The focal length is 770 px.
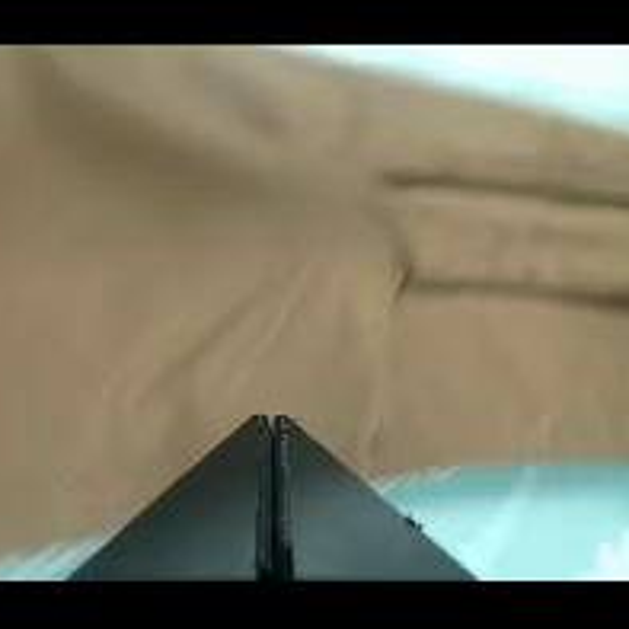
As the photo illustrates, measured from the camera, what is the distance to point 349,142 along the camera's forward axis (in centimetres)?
31.6

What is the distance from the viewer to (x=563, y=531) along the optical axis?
0.381m

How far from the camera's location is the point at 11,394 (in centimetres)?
24.7

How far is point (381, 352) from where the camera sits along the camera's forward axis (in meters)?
0.325

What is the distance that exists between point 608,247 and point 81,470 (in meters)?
0.283

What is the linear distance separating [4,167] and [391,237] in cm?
15.7

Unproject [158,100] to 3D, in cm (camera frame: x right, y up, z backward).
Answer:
(-5.6, 7.6, -27.2)

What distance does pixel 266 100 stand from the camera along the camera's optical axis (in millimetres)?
296

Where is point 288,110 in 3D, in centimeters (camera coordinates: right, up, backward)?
(-1.0, 8.0, -30.1)

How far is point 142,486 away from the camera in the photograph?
0.270 m

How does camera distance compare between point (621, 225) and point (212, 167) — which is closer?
point (212, 167)

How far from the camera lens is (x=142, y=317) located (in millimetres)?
270

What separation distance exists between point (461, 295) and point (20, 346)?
0.191 metres

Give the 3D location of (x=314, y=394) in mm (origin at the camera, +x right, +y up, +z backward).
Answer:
(0, -32, -308)

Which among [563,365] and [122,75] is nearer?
[122,75]

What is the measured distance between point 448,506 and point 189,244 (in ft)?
0.544

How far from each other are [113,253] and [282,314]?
0.071 m

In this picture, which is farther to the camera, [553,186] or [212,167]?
[553,186]

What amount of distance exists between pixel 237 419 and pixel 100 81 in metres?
0.131

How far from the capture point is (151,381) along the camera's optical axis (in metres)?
0.272

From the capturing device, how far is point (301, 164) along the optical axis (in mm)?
304
